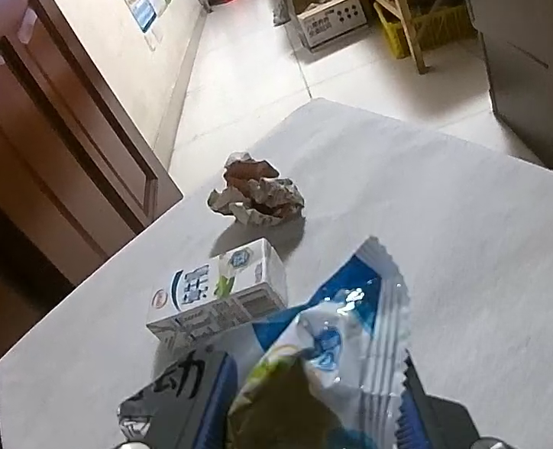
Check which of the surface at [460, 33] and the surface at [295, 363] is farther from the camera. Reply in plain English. In this photo, of the surface at [460, 33] and the surface at [295, 363], the more distant one is the surface at [460, 33].
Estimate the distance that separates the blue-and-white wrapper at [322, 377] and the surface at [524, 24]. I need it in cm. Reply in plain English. Between the blue-and-white wrapper at [322, 377] and the surface at [524, 24], the distance is 87.8 cm.
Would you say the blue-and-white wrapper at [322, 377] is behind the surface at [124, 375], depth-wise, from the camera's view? No.
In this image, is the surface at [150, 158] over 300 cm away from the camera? No.
